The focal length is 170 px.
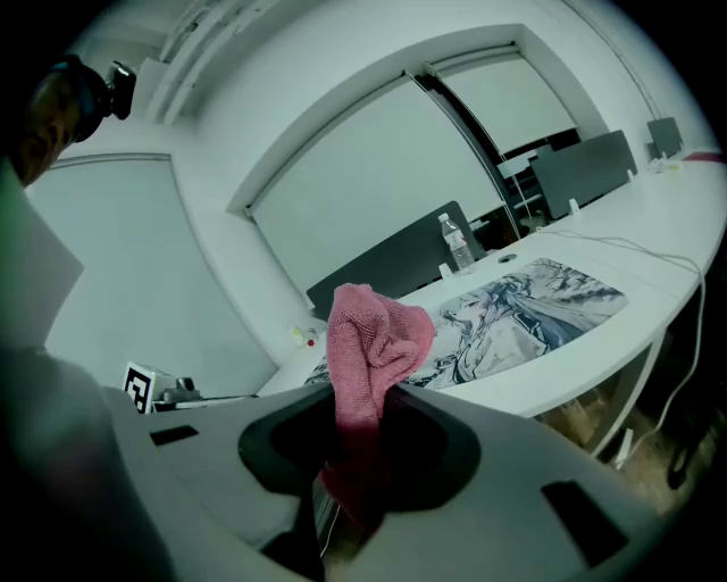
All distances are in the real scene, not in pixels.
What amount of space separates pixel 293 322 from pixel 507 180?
4.815 ft

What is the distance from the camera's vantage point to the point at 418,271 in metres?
0.679

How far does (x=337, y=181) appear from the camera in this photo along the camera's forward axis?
0.812 meters

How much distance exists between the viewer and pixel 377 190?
782 millimetres

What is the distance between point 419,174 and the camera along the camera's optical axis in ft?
2.308

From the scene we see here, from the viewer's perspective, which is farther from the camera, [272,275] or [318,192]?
[272,275]

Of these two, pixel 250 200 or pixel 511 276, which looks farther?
pixel 250 200

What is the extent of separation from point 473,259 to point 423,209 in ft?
1.225

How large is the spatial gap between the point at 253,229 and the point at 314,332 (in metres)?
0.839

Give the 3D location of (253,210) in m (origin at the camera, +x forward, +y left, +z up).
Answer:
(1.005, 0.752, 0.575)

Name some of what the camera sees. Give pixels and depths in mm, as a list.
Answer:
- cloth (375,342): 94 mm

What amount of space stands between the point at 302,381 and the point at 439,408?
586 millimetres

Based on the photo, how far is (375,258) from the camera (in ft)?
2.327

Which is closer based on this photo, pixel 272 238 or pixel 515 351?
pixel 515 351

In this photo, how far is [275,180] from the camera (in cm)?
89.2

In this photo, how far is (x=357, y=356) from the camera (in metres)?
0.091

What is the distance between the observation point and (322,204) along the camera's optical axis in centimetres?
87.8

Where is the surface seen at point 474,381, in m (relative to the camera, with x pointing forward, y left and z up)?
(0.218, -0.169, -0.132)
